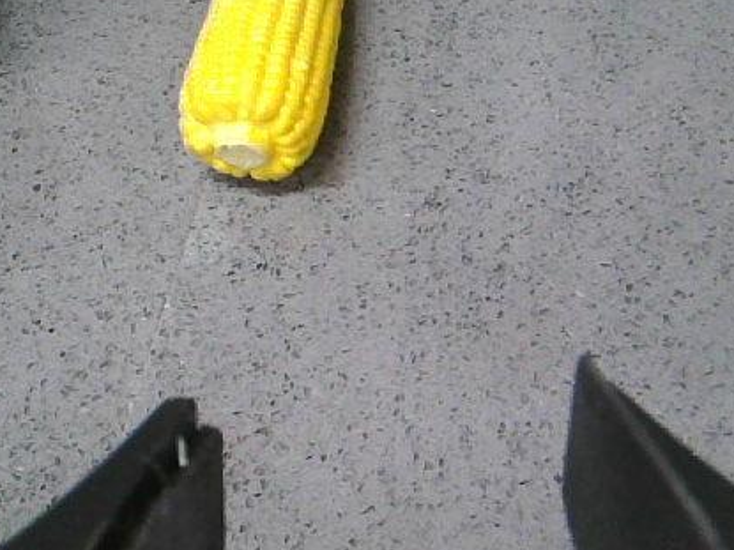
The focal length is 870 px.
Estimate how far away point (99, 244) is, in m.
0.309
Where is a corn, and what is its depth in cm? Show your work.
Position in the image: (260, 69)
Opposite edges: (210, 4), (339, 28)
Apparent size = √((339 − 210)² + (28 − 4)²) = 131 px
Actual size ≈ 4.8 cm
Depth = focal length × actual size / apparent size = 870 × 4.8 / 131 = 31.9 cm
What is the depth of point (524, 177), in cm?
32.0
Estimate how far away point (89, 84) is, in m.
0.362
